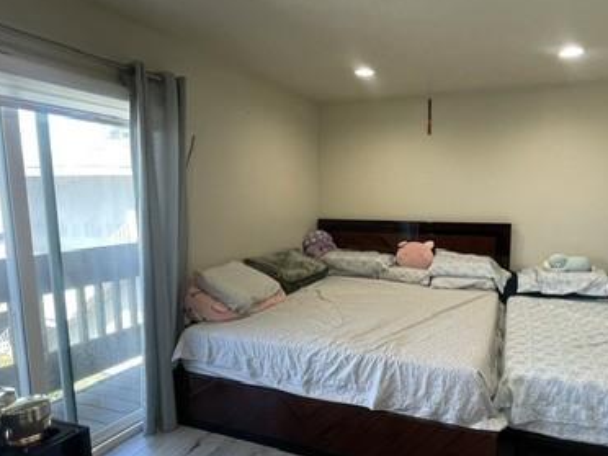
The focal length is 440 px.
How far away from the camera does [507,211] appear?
3.66 metres

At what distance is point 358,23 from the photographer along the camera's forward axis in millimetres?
2459

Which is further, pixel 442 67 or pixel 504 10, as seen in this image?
pixel 442 67

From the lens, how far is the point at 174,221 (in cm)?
276

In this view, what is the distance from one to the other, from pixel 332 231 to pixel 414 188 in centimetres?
94

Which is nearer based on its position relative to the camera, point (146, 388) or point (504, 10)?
point (504, 10)

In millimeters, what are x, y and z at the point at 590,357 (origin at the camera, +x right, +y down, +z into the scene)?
(1484, 668, 2008)

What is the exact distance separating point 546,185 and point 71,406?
12.1ft

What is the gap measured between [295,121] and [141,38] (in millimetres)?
1693

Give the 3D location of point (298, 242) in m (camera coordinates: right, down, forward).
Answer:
(-0.02, 0.15, 4.31)

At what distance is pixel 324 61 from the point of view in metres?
3.16

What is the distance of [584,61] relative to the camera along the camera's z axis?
279cm

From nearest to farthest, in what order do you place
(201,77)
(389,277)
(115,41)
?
(115,41) < (201,77) < (389,277)

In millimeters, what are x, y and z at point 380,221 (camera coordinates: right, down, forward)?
(775, -59, 4243)

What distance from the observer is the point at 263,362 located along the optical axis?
8.00 ft

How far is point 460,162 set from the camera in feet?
12.7

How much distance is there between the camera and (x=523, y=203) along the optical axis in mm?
3593

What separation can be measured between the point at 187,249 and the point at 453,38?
2069mm

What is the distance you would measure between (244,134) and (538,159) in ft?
8.04

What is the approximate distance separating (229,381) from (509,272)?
2.49 m

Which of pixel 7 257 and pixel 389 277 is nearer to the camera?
pixel 7 257

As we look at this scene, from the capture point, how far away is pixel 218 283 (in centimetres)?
288

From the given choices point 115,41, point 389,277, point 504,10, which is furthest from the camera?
point 389,277
